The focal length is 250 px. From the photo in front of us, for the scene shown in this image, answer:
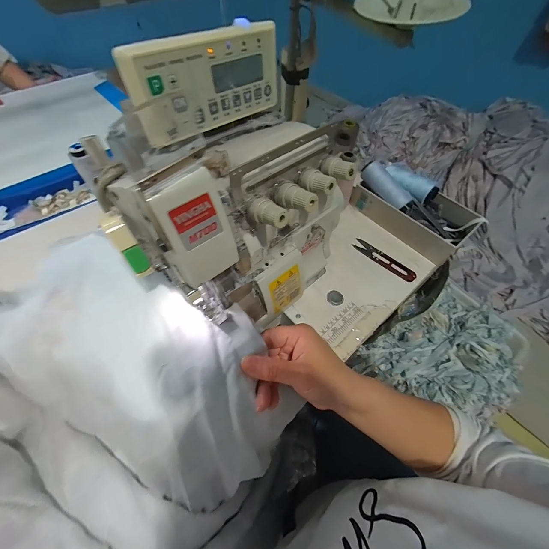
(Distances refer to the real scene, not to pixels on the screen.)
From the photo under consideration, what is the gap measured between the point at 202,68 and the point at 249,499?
0.52m

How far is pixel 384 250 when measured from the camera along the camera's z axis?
0.46 m

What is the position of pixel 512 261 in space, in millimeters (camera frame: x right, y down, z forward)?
(1472, -83, 1532)

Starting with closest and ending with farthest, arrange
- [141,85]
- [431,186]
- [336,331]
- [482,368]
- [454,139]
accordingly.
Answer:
[141,85] → [336,331] → [431,186] → [482,368] → [454,139]

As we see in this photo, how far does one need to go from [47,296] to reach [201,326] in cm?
14.8

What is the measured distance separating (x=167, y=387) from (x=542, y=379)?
71.76 inches

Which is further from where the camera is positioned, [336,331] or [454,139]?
[454,139]

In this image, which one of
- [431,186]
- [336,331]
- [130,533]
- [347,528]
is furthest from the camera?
[431,186]

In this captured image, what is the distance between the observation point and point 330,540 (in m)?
0.25

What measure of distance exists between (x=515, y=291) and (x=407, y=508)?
1.70 metres

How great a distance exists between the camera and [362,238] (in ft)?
1.53

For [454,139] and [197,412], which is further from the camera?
[454,139]

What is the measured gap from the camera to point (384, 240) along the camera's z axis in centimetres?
46.8

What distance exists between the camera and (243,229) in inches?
9.32

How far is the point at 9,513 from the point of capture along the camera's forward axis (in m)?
0.21

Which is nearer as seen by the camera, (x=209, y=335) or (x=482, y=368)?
(x=209, y=335)

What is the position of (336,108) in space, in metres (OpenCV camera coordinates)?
(0.577, -1.542, 2.307)

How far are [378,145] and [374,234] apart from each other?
5.541 feet

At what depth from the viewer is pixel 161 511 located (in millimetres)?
236

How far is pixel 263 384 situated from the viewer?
0.808 feet

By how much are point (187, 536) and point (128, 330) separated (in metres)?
0.20

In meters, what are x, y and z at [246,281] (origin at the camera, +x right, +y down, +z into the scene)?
(-0.033, 0.009, 0.288)

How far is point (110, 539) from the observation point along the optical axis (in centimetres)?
22.3
